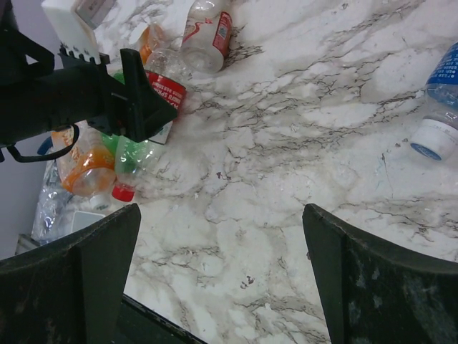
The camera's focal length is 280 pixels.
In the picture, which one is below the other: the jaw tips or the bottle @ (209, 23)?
The jaw tips.

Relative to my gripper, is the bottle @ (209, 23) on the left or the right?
Left.

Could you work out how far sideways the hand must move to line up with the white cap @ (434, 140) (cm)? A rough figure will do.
Right by 16 centimeters.

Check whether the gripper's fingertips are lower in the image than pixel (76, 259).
No.

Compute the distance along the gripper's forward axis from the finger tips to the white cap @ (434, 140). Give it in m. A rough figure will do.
0.07 meters.

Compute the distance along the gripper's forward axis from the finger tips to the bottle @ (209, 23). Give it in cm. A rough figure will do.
30 centimeters.

